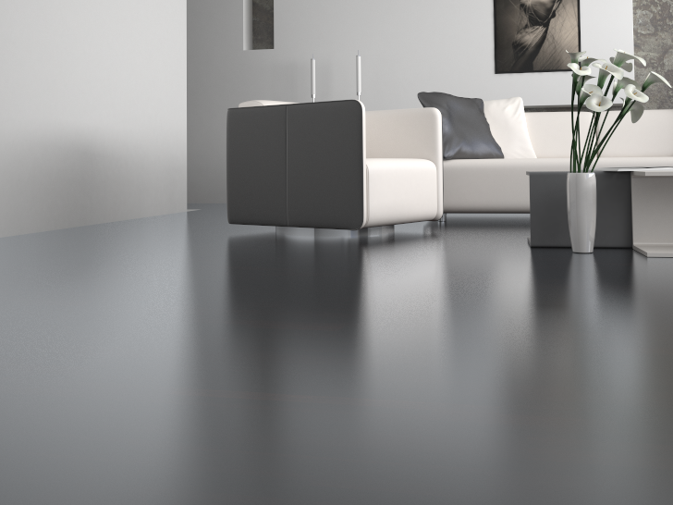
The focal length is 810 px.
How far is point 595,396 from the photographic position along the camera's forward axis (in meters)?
1.26

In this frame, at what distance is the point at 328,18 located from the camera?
7.48 metres

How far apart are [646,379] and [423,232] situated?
2.91 m

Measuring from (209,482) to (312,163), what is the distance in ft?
10.1

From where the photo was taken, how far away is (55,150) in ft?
15.1

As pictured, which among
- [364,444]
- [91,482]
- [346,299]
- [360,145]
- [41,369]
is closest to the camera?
[91,482]

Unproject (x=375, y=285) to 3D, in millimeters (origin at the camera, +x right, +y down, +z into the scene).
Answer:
(113, 92, 2398)

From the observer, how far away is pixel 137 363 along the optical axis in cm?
148

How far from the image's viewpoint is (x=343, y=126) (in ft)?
12.5

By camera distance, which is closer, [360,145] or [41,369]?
[41,369]

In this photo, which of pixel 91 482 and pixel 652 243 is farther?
pixel 652 243

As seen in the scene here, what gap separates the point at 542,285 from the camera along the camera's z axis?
2376 mm

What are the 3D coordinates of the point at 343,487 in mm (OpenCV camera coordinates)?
(7, 249, 919)

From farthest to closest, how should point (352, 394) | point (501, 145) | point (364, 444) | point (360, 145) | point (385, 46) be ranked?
point (385, 46) > point (501, 145) > point (360, 145) > point (352, 394) > point (364, 444)

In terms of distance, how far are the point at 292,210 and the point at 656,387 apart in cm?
285

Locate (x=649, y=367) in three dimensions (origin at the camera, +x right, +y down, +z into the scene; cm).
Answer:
(53, 19, 143)

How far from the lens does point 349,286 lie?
2.38 metres

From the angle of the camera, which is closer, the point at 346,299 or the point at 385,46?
the point at 346,299

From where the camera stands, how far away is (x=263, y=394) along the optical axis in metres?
1.28

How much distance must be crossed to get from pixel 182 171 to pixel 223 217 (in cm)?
94

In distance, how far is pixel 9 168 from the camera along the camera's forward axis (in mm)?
4179

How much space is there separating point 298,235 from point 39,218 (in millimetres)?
1490

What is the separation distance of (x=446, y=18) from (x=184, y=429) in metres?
6.68
